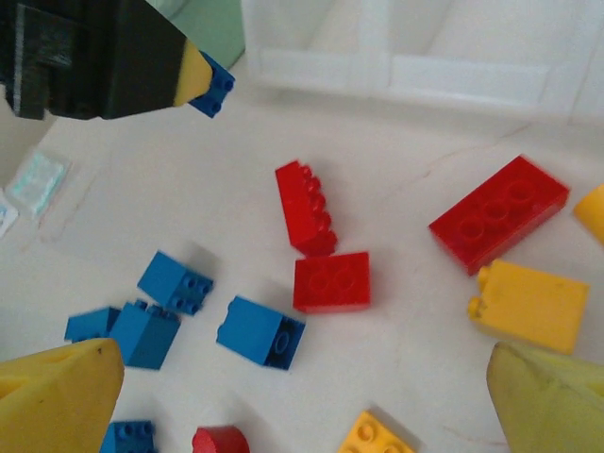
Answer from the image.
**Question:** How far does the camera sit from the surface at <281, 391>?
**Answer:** Roughly 0.230 meters

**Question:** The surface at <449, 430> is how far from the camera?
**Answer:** Roughly 0.184 meters

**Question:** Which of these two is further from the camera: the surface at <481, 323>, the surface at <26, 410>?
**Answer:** The surface at <481, 323>

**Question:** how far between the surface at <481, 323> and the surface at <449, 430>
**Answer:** Roughly 0.060 meters

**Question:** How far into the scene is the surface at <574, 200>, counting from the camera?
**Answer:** Roughly 0.201 meters

